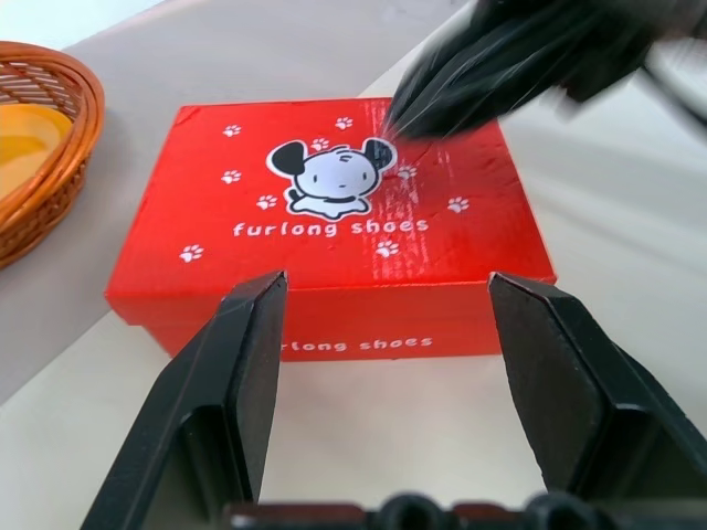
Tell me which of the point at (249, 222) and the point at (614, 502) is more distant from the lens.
The point at (249, 222)
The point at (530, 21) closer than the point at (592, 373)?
Nope
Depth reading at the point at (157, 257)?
21 centimetres
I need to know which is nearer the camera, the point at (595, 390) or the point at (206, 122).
The point at (595, 390)
